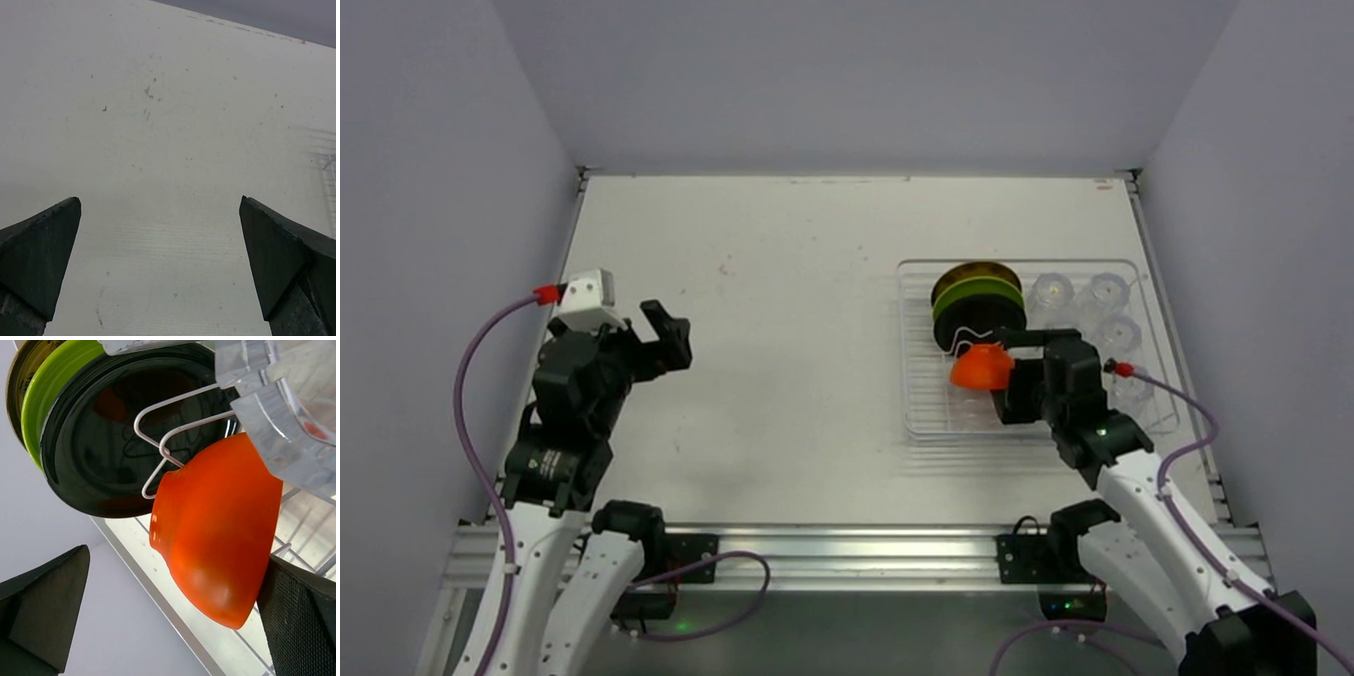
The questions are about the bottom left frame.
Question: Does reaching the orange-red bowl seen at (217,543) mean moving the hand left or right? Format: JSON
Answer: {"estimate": "right"}

